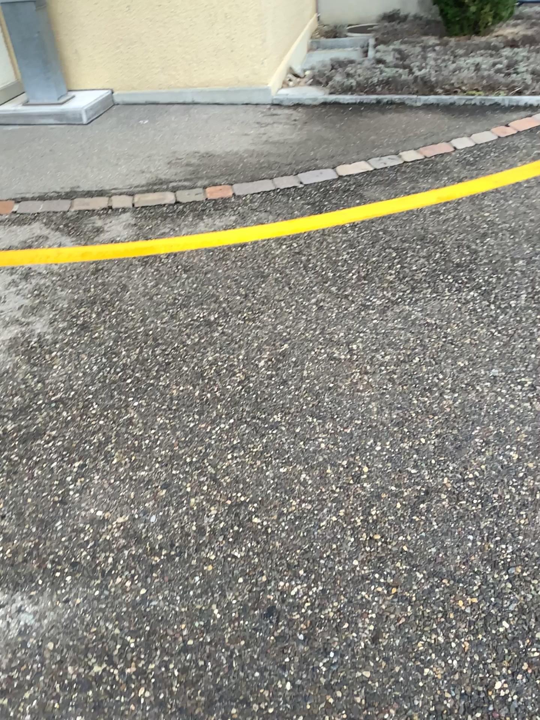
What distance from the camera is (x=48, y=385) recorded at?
2.26 meters

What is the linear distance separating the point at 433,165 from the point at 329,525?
2.90 meters

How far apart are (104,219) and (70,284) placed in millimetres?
694

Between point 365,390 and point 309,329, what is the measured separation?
43 centimetres

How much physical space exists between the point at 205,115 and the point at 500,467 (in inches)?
161

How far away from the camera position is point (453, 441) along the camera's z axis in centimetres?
196

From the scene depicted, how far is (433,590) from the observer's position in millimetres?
1539

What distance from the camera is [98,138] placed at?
456cm

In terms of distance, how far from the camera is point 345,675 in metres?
1.38

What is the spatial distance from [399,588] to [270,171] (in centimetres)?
296

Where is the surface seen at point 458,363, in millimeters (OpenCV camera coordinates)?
(727, 40, 2283)

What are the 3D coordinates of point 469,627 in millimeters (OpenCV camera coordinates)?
(492, 673, 1459)

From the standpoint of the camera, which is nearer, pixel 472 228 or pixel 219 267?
pixel 219 267

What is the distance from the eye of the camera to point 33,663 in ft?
4.70

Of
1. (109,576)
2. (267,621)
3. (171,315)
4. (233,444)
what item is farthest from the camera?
(171,315)

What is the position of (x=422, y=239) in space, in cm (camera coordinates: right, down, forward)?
(80, -59, 310)

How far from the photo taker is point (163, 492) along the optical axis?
6.01 ft

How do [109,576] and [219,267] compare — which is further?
[219,267]

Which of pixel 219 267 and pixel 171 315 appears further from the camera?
pixel 219 267

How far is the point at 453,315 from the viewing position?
8.32 feet

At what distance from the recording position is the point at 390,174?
378cm

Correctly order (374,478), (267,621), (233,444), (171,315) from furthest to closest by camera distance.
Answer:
(171,315), (233,444), (374,478), (267,621)

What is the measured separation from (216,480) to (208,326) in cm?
84
